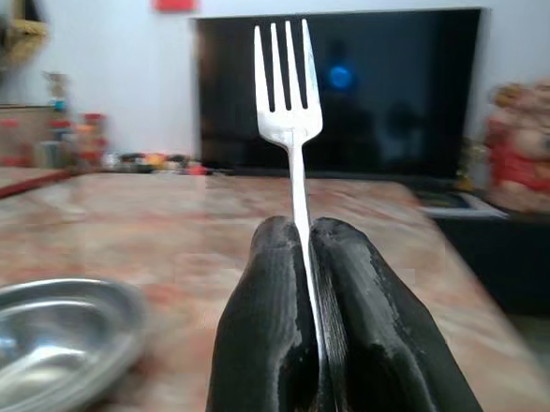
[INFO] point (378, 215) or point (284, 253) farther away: point (378, 215)
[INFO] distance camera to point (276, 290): 6.5 cm
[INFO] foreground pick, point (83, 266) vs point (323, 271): point (323, 271)
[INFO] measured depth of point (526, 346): 33.8 cm
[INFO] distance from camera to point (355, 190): 89.3 cm
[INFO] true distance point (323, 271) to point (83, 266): 48.5 cm
